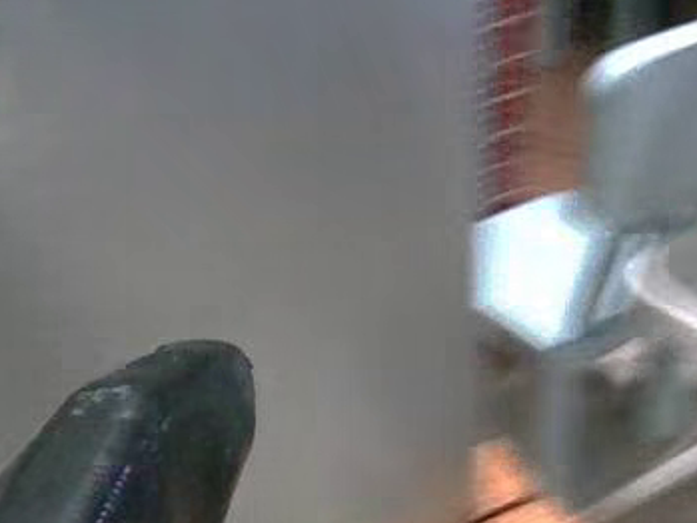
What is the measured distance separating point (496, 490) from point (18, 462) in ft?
2.78

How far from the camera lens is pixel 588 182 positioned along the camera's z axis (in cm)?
76.6

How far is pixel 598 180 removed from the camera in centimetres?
76.3

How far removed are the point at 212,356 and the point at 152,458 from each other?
0.02m

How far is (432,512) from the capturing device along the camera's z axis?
0.77m

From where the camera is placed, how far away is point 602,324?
926 millimetres

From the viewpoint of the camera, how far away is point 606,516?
92.1 centimetres

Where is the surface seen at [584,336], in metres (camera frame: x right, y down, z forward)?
(0.275, 0.087, 0.923)

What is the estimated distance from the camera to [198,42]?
0.45m

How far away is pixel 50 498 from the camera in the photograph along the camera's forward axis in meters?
0.07

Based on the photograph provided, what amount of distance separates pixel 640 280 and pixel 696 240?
10.6 centimetres

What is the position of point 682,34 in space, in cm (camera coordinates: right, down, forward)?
(31.5, -21.5, 75.7)

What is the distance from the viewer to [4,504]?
6.6cm

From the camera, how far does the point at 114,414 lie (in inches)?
2.96

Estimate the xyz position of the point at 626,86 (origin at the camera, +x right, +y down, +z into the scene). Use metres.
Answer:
(0.248, -0.156, 0.719)
